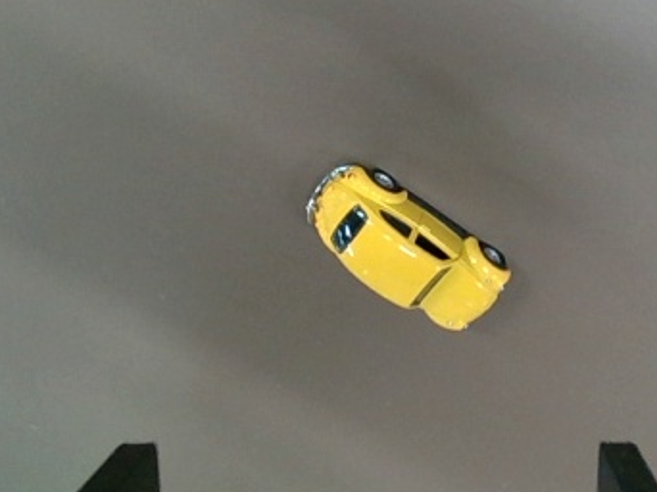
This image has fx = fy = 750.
Q1. How wide should I open the fingers to get around the yellow beetle car? Give it in centimeters. Leave out the unit.
A1. 5.1

Q2. Estimate the camera's range to the yellow beetle car. Give it in centimeters. Leave out the unit.
A2. 36.1

Q3. What is the longest measurement of the yellow beetle car? Give it in centimeters. Leave out the unit.
A3. 10.6

